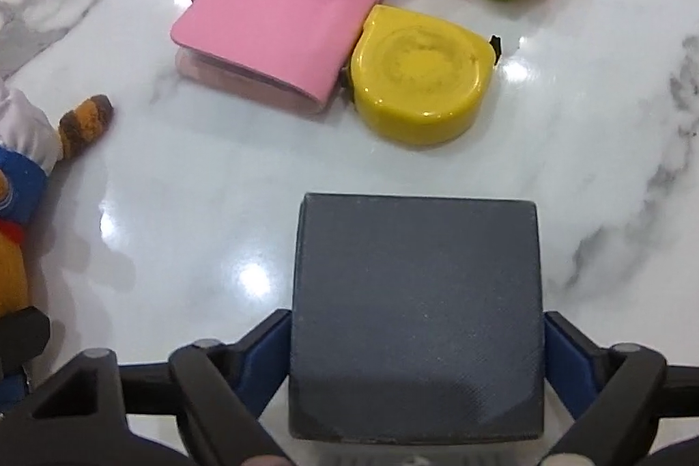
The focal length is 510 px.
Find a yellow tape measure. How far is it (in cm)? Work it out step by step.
Pixel: (421, 80)
Endpoints: (351, 55), (481, 104)
Apparent size = √((481 - 351)² + (104 - 55)²) = 139 px
True size ≈ 5.0 cm
Distance = focal length · true size / apparent size = 510 · 5.0 / 139 = 18.3 cm
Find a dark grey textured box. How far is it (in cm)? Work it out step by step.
Pixel: (418, 306)
Endpoints: (291, 318), (543, 326)
Apparent size = √((543 - 291)² + (326 - 318)²) = 252 px
True size ≈ 6.2 cm
Distance = focal length · true size / apparent size = 510 · 6.2 / 252 = 12.5 cm
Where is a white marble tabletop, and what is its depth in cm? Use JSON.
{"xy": [633, 121], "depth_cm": 20.3}
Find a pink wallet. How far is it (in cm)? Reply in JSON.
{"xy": [284, 19], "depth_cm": 18.2}
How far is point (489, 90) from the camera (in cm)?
20.3
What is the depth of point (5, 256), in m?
0.132
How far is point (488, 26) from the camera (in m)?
0.214
